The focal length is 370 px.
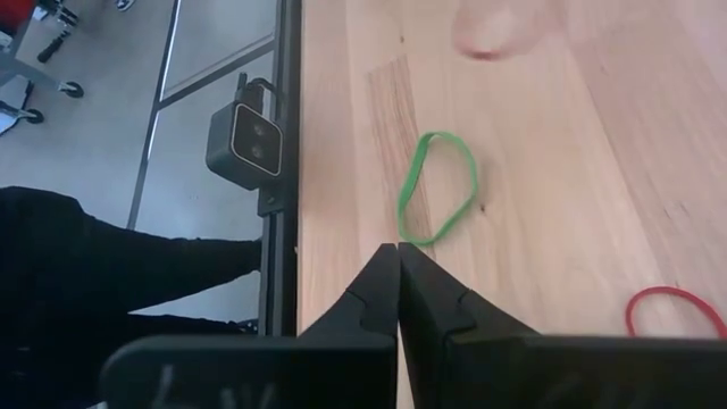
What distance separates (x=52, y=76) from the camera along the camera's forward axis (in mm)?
3244

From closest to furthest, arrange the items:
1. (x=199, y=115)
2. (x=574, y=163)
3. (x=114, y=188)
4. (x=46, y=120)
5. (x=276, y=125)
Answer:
1. (x=574, y=163)
2. (x=276, y=125)
3. (x=199, y=115)
4. (x=114, y=188)
5. (x=46, y=120)

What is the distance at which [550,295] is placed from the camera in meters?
0.169

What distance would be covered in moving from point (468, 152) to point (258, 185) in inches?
5.59

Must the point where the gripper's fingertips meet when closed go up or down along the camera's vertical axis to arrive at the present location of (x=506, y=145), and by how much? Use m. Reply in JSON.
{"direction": "up", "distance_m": 0.050}

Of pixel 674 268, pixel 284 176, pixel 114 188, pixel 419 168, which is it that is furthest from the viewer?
pixel 114 188

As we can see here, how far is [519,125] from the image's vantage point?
0.204 metres

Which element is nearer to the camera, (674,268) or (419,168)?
(674,268)

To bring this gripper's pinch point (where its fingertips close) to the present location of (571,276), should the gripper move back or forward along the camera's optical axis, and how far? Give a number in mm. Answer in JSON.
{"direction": "forward", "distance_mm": 58}

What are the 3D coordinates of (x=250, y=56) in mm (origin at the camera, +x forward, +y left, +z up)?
(1895, 574, 756)

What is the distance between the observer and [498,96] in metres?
0.217

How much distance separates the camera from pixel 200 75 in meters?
2.072

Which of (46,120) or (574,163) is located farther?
(46,120)

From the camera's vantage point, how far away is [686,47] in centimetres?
17.7

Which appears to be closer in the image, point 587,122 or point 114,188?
point 587,122

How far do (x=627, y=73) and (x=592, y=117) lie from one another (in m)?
0.028

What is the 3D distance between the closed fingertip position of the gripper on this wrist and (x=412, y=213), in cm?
11.1

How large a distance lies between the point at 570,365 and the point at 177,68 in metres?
2.625

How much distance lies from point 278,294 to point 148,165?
212.6 cm

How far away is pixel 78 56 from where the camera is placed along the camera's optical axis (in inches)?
125.97

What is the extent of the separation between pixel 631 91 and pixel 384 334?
194mm

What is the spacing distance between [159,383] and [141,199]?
2226mm

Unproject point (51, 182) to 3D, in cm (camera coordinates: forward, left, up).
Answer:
(255.2, 215.4, 15.1)

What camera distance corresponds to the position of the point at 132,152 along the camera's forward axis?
2.155m

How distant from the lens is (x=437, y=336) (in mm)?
70

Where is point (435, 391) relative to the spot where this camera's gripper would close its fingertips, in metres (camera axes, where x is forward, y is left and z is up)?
(-0.037, -0.004, -0.018)

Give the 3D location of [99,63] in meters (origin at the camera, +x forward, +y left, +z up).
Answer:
(2.926, 2.090, 1.120)
